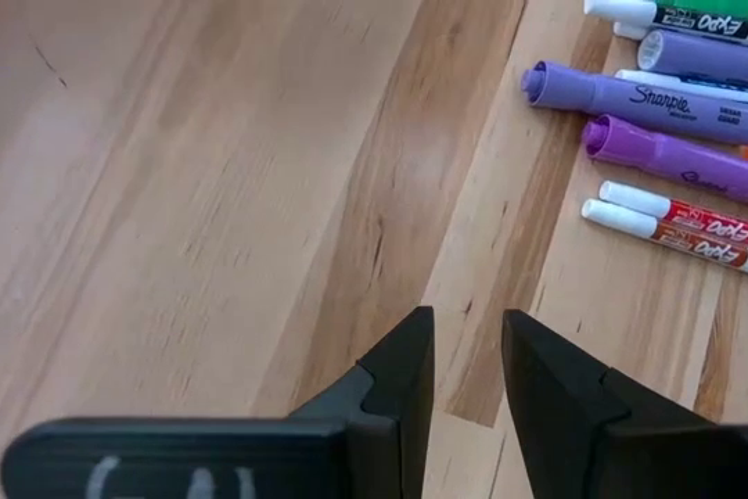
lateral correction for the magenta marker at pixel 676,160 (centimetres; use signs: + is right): 9.5
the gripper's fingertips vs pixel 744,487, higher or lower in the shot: higher
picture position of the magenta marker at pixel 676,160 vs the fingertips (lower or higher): higher
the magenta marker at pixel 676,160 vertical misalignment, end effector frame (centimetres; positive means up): 2.7
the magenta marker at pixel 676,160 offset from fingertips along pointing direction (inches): 4.0
